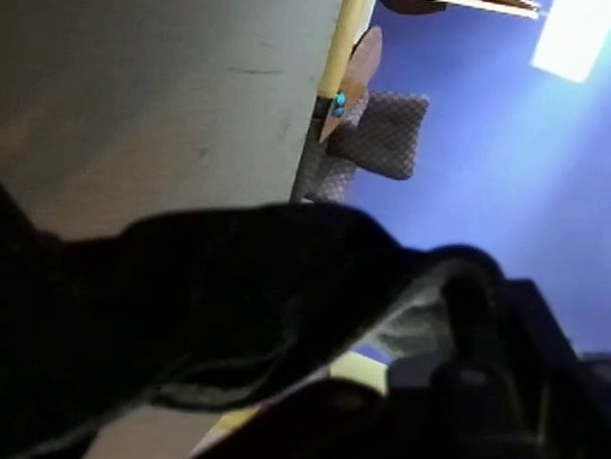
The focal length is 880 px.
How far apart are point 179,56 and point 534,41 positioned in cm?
307.7

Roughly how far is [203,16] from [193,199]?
0.064 metres

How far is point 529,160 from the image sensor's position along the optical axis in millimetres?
3234

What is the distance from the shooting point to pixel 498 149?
324.8 cm

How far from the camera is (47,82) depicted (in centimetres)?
18.8

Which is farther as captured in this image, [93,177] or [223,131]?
[223,131]

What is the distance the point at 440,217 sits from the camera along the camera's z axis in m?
3.366

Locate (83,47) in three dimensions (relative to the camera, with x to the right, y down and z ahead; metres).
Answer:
(-0.049, -0.040, 0.195)

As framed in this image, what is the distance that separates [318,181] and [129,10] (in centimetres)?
257.7

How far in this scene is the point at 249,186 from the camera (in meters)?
0.331

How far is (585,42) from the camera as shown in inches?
118.83

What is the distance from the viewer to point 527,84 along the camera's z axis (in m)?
3.169

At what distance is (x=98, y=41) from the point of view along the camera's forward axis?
7.85 inches

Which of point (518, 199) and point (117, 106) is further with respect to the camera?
point (518, 199)

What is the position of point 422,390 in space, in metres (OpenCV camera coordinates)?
(0.017, 0.024, 0.130)

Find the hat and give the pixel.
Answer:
(227, 282)

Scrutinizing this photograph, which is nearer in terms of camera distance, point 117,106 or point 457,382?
point 457,382

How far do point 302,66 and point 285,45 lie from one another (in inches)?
1.02
